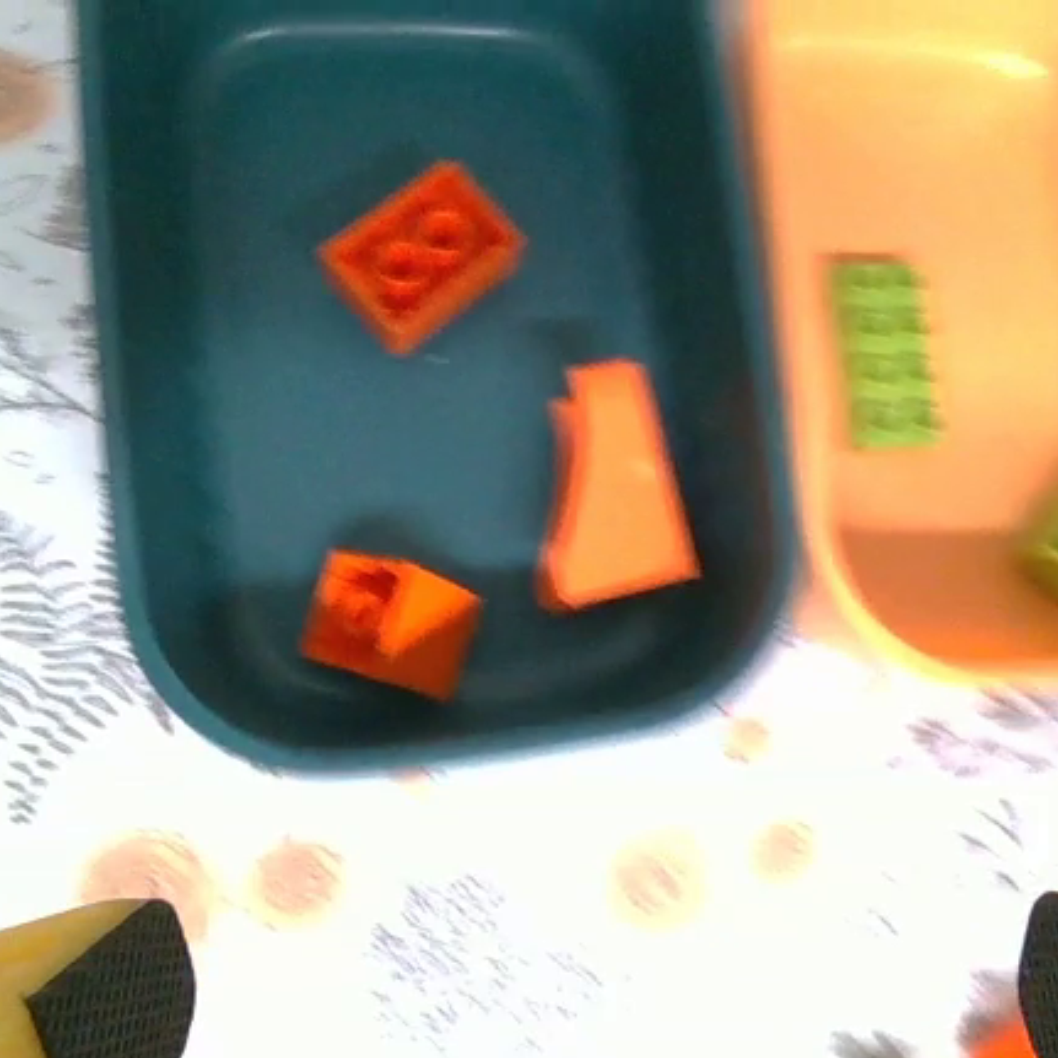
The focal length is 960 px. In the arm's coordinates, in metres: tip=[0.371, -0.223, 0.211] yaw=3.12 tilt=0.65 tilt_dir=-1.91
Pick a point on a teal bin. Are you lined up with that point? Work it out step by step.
Teal bin: at (273, 440)
Going straight down, the gripper lands at: (449, 810)
Error right in the picture ≈ -0.053 m
Error up in the picture ≈ 0.109 m
Picture right, in the arm's axes = (cos(yaw), sin(yaw)) = (cos(3.12), sin(3.12)) = (-1.000, 0.022)
Picture up, in the arm's axes = (-sin(yaw), cos(yaw)) = (-0.022, -1.000)
Move = error right × picture right + error up × picture up = -0.053 × (-1.000, 0.022) + 0.109 × (-0.022, -1.000) = (0.051, -0.110) m
Target = tip + move = (0.371, -0.223) + (0.051, -0.110) = (0.422, -0.333) m
Distance to move = √(0.051² + (-0.110)²) = 0.121 m
Lined up (within 0.02 m)? 0.121 ≥ 0.02, so no
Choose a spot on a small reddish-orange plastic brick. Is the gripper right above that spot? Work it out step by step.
Small reddish-orange plastic brick: at (425, 256)
Going straight down, the gripper lands at: (449, 810)
Error right in the picture ≈ -0.011 m
Error up in the picture ≈ 0.160 m
Picture right, in the arm's axes = (cos(yaw), sin(yaw)) = (cos(3.12), sin(3.12)) = (-1.000, 0.022)
Picture up, in the arm's axes = (-sin(yaw), cos(yaw)) = (-0.022, -1.000)
Move = error right × picture right + error up × picture up = -0.011 × (-1.000, 0.022) + 0.160 × (-0.022, -1.000) = (0.007, -0.160) m
Target = tip + move = (0.371, -0.223) + (0.007, -0.160) = (0.378, -0.383) m
Distance to move = √(0.007² + (-0.160)²) = 0.160 m
Lined up (within 0.02 m)? 0.160 ≥ 0.02, so no
